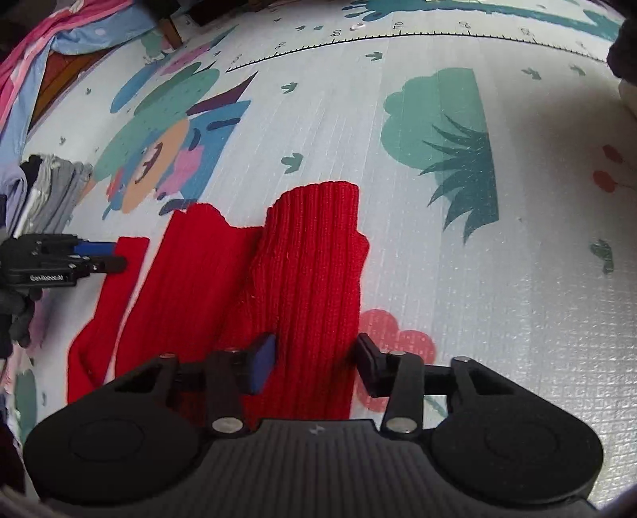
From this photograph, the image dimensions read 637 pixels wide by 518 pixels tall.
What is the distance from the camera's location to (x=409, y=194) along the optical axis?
0.20 meters

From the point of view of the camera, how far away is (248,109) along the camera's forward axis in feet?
1.07

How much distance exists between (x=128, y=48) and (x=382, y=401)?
1187mm

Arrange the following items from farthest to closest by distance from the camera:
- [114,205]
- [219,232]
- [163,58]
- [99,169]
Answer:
1. [163,58]
2. [99,169]
3. [114,205]
4. [219,232]

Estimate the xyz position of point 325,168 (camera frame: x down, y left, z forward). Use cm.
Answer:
(-8.2, -1.0, 23.6)

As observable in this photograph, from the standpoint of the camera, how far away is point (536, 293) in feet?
0.46

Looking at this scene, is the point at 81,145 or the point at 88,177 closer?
the point at 88,177

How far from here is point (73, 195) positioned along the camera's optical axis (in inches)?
18.01

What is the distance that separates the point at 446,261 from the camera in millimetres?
170

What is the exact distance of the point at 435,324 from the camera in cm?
15.8

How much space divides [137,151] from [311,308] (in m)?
0.47

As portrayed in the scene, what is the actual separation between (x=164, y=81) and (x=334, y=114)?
62.4 cm

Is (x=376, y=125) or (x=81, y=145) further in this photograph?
(x=81, y=145)

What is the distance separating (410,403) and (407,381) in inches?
0.44

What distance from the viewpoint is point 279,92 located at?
0.32 metres

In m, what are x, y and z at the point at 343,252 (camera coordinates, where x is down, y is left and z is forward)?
(-0.008, -0.016, 0.150)

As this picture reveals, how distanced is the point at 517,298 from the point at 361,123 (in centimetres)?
19.5

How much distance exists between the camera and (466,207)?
0.18m

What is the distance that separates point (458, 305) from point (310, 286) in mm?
88

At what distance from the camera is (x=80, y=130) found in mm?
599

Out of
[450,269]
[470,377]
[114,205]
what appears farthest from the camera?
[114,205]

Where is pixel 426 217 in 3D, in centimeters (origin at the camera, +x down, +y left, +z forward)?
(-3.4, -7.6, 18.6)

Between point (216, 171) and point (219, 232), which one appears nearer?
point (219, 232)
